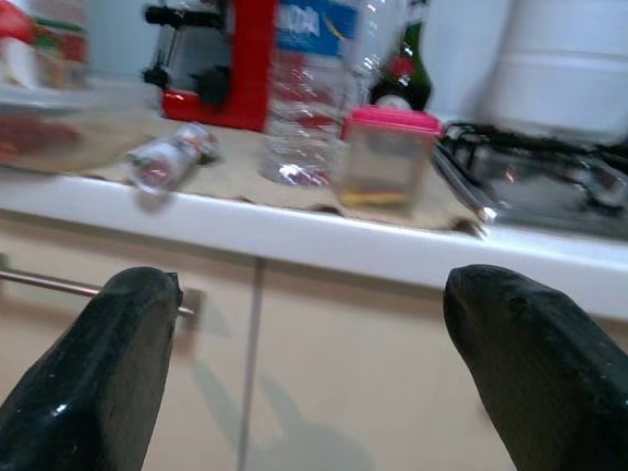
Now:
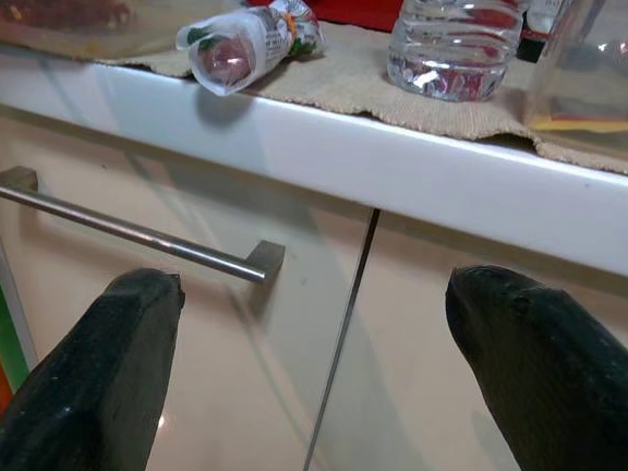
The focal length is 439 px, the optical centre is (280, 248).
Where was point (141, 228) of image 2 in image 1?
[95, 289]
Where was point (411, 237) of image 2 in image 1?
[285, 274]
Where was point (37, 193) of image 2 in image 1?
[7, 270]
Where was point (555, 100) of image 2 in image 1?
[353, 186]
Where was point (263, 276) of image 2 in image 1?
[190, 313]
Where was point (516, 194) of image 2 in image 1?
[336, 241]
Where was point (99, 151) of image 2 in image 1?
[61, 234]
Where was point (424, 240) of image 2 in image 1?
[294, 275]
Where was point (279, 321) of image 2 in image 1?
[206, 348]
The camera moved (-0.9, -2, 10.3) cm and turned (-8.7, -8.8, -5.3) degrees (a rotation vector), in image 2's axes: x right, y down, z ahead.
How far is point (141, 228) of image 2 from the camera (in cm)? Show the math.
Same point in image 1: (95, 289)
Lens distortion: small
Without the rotation = (95, 289) rotated by (8.7, 8.8, 5.3) degrees = (170, 208)
Disparity in x = 170 - 141 = 29 px
Pixels from centre = 170 - 280 = -110 px
Depth = (focal length * move right - pixels from centre * move ahead) / disparity = (439 * (-0.9) - (-110) * 10.3) / 29 = (-395.1 - (-1133)) / 29 = 737.9 / 29 = 25.4 cm
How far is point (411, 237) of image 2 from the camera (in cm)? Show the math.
Same point in image 1: (285, 274)
Lens distortion: small
Without the rotation = (285, 274) rotated by (8.7, 8.8, 5.3) degrees = (354, 211)
Disparity in x = 354 - 411 = -57 px
Pixels from centre = 354 - 280 = 74 px
Depth = (focal length * move right - pixels from centre * move ahead) / disparity = (439 * (-0.9) - 74 * 10.3) / (-57) = (-395.1 - 762.2) / (-57) = -1157.3 / (-57) = 20.3 cm
